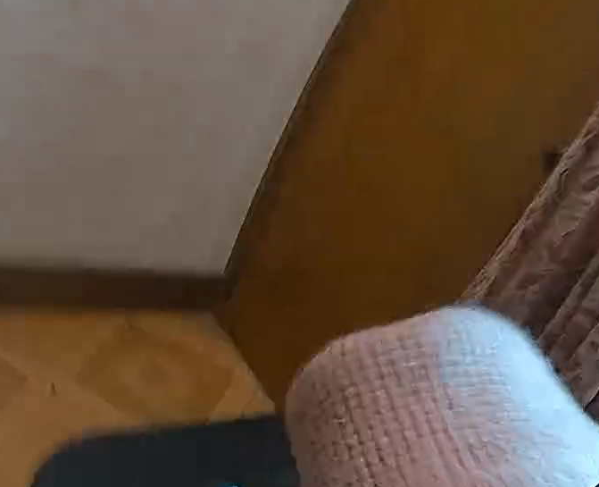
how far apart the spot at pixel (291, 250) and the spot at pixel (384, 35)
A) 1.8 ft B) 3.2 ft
A
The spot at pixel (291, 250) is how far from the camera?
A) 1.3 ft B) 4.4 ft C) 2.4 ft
B
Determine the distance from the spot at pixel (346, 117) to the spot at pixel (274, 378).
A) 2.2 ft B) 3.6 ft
A
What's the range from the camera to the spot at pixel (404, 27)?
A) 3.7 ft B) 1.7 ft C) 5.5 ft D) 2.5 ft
A
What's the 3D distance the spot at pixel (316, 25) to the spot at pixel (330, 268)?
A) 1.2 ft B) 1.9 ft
B
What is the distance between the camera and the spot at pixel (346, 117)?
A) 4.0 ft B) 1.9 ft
A
